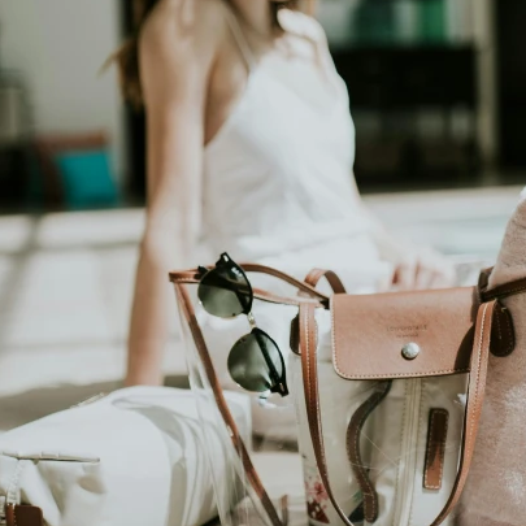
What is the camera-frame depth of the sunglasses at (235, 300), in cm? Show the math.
Opposite edges: (221, 254), (285, 396)
Actual size across the line of sight ≈ 15.0 cm
Size in the image = √((285 - 221)² + (396 - 254)²) = 156 px
Focal length ≈ 1060 px
Depth = focal length × actual size / size in the image = 1060 × 15.0 / 156 = 101.9 cm
